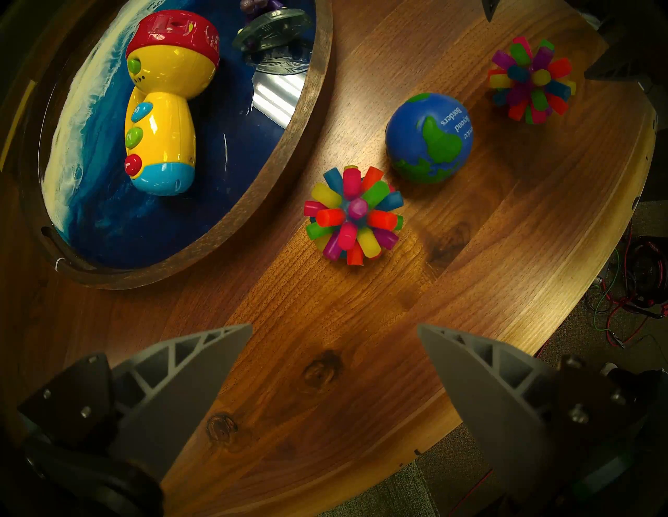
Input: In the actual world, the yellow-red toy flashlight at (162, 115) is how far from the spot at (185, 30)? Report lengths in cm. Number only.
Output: 6.6
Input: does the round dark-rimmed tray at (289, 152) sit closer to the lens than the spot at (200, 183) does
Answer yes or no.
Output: Yes
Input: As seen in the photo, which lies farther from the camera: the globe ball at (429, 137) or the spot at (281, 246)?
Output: spot at (281, 246)
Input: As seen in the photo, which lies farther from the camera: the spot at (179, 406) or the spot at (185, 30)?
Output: spot at (185, 30)
